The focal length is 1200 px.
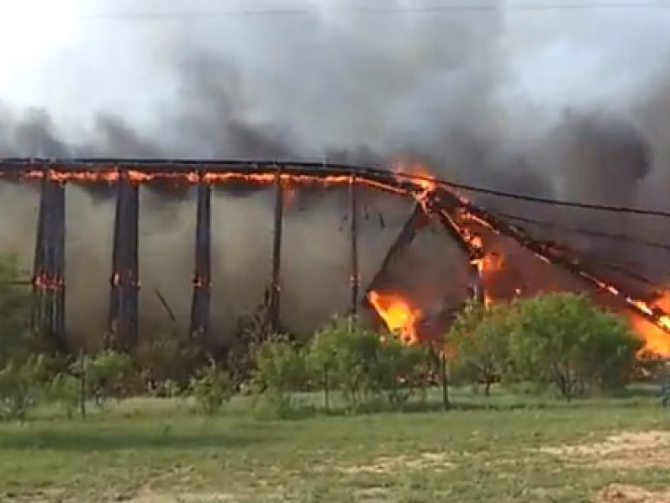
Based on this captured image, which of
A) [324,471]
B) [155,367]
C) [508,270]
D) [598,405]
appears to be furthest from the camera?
[508,270]

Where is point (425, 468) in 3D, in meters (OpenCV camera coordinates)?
(1.36, 3.24, 17.89)

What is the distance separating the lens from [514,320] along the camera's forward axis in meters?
43.1

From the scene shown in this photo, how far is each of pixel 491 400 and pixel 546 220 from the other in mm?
23145

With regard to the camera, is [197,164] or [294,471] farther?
[197,164]

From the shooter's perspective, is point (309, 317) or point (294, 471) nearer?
point (294, 471)

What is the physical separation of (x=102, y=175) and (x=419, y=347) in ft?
70.2

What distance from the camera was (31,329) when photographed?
30822 mm

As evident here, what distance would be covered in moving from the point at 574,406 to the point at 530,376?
624cm

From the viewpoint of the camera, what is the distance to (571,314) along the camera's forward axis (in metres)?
42.1

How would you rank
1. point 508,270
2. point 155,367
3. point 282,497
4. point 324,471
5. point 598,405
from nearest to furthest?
point 282,497 → point 324,471 → point 598,405 → point 155,367 → point 508,270

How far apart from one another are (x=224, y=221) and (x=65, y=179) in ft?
25.2

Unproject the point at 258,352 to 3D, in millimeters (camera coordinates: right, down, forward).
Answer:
(-2621, 3445, 41257)

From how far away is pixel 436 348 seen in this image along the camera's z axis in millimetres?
46832

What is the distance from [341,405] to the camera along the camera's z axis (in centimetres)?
3772

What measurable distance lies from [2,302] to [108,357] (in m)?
12.2

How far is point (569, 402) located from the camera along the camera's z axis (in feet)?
128

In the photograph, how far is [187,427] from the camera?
94.4ft

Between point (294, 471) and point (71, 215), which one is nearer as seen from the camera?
point (294, 471)

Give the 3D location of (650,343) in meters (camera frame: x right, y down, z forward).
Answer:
(15.70, 4.58, 59.37)

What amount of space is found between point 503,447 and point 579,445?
1.49m

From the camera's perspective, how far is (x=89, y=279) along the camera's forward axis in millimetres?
57342

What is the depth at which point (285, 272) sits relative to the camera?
190 feet
